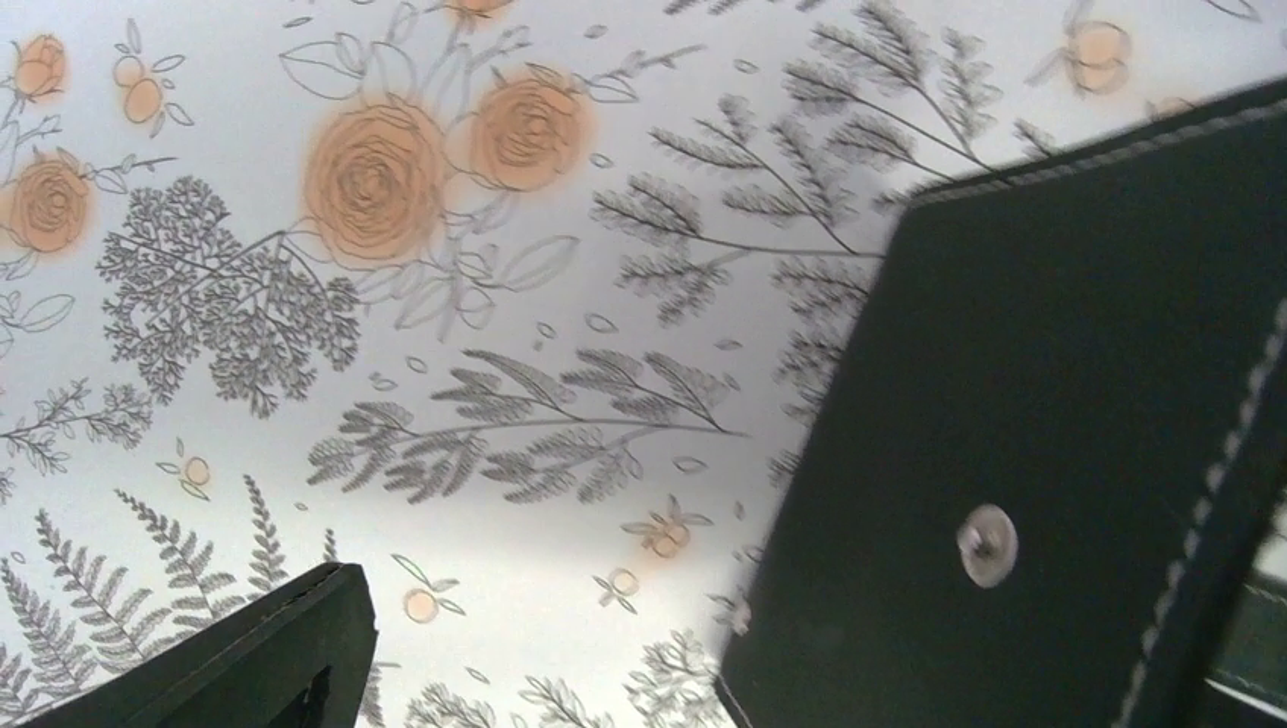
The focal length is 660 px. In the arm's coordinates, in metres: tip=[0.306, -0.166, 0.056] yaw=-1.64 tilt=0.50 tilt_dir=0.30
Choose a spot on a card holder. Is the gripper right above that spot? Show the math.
Card holder: at (985, 375)
Spot straight below the gripper: (703, 526)
Offset right in the picture ≈ 0.046 m
Offset up in the picture ≈ 0.032 m
Picture right, in the arm's axes = (cos(yaw), sin(yaw)) = (cos(-1.64), sin(-1.64)) = (-0.069, -0.998)
Picture up, in the arm's axes = (-sin(yaw), cos(yaw)) = (0.998, -0.069)
Move = offset right × picture right + offset up × picture up = 0.046 × (-0.069, -0.998) + 0.032 × (0.998, -0.069) = (0.029, -0.048) m
New position = tip + move = (0.306, -0.166) + (0.029, -0.048) = (0.335, -0.214) m
Length of the move = √(0.029² + (-0.048)²) = 0.056 m
Lined up (within 0.02 m)? 0.056 ≥ 0.02, so no
